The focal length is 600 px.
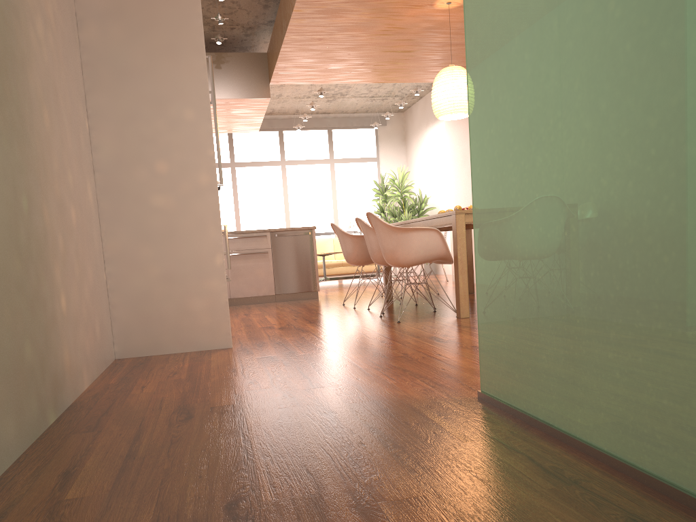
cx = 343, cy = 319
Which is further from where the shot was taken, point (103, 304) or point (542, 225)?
point (103, 304)

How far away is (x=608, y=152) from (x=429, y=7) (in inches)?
196

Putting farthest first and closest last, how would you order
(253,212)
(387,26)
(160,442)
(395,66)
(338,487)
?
(253,212) > (395,66) > (387,26) > (160,442) > (338,487)

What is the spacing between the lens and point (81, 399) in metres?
2.65

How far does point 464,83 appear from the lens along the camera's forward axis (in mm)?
5487

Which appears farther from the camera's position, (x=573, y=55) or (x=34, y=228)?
(x=34, y=228)

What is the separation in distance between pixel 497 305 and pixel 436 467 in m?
0.68

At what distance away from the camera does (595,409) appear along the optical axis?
1526 millimetres

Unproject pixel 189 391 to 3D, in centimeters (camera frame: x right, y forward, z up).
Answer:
(-69, 266, -32)

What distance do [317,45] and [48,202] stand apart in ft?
15.6

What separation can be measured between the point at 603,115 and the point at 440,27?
546 centimetres

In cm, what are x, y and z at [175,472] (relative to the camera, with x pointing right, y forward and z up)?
(-46, 165, -42)

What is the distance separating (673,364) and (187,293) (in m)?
3.04

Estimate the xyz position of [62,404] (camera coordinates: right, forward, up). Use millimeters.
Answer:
(-1140, 2429, -346)

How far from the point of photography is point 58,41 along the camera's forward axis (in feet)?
9.79

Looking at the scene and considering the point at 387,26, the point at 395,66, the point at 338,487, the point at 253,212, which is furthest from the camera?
the point at 253,212

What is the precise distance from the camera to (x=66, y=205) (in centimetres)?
283

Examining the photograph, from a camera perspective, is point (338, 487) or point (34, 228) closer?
point (338, 487)

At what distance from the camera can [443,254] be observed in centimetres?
461

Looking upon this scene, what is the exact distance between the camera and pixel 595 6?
1381mm

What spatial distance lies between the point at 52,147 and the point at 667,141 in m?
2.46

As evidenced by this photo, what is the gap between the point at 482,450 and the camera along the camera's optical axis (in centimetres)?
165

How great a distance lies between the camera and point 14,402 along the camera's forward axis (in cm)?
189
